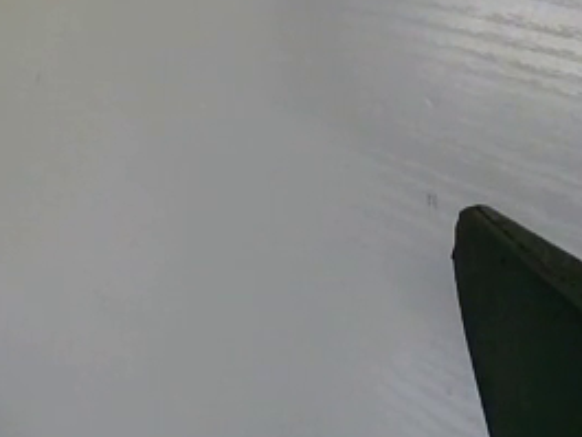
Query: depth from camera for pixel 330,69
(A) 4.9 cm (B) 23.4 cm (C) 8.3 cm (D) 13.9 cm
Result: B
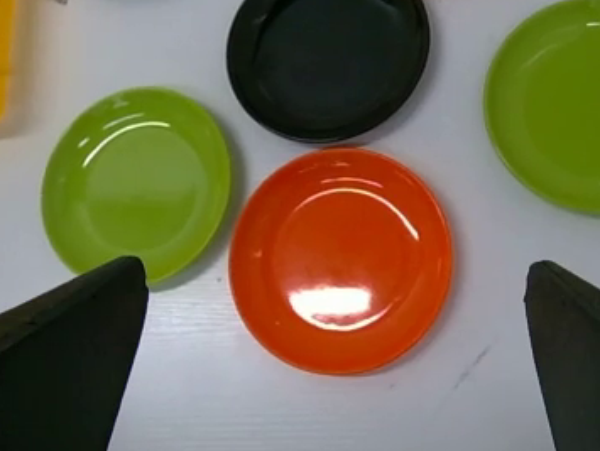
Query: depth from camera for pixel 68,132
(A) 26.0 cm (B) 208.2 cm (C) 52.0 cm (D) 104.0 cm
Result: C
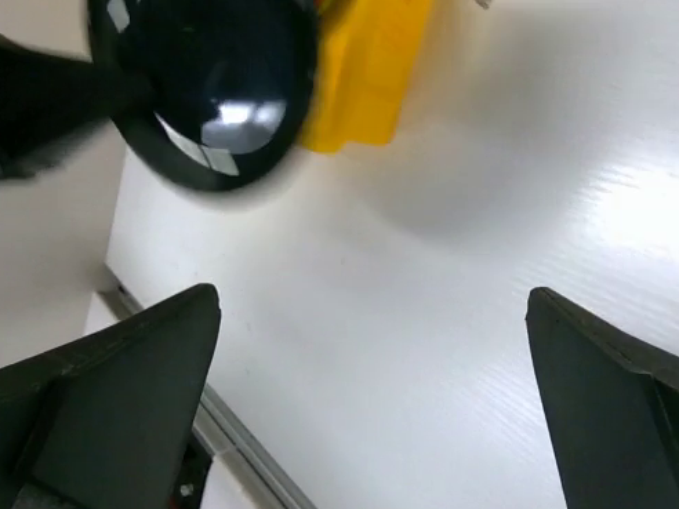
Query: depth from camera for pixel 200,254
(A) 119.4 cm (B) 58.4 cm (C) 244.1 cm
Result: B
